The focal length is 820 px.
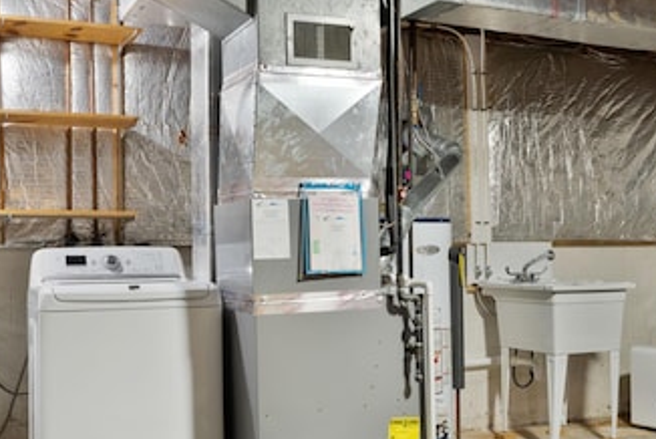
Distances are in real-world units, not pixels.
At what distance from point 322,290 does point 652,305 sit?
3.14 m

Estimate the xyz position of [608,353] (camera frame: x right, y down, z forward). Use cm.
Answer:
(158, 76, 468)

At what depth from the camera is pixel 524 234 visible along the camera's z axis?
16.4 feet

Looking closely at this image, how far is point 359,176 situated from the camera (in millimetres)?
3216

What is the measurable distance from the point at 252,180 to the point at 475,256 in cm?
214

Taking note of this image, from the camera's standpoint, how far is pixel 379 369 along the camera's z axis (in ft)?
10.4

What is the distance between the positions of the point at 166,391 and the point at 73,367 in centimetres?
35

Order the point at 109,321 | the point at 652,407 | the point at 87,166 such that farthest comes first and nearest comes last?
the point at 652,407
the point at 87,166
the point at 109,321

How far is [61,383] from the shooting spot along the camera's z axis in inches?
114

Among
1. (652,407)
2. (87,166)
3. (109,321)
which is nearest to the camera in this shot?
(109,321)

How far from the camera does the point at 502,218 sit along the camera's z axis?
4.93 meters

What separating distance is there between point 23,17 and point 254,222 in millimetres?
1549

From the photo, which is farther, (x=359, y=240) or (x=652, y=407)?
(x=652, y=407)

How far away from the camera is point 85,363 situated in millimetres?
2937

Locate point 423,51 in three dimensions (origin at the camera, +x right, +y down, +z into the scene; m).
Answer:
(0.54, -0.95, 4.75)

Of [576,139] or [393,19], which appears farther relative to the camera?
[576,139]

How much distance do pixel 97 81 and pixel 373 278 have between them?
5.70ft

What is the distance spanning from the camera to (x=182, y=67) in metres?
4.13

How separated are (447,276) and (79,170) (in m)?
1.89

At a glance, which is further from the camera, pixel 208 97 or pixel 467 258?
pixel 467 258

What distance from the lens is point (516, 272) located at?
192 inches

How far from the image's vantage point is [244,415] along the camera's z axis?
3079 mm

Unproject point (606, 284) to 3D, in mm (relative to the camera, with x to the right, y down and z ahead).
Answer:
(1466, 348, 4381)
